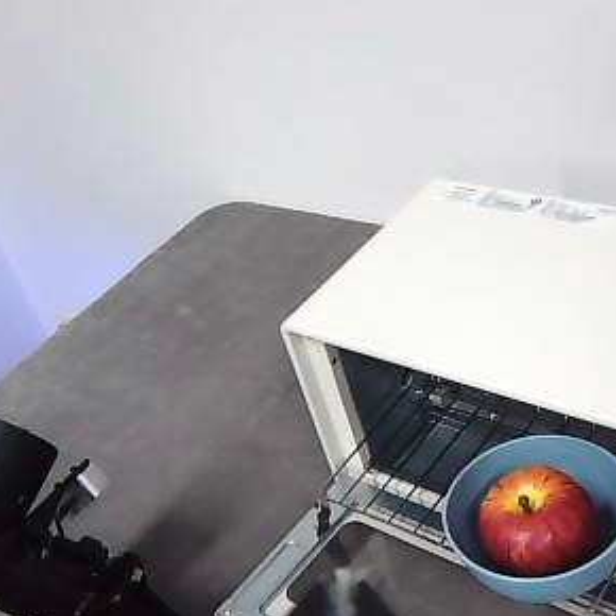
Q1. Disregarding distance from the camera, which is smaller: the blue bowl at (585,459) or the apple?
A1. The apple

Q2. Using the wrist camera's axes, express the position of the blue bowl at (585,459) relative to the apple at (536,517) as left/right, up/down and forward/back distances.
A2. 3.9 cm to the right; 3.3 cm up; 3.9 cm forward

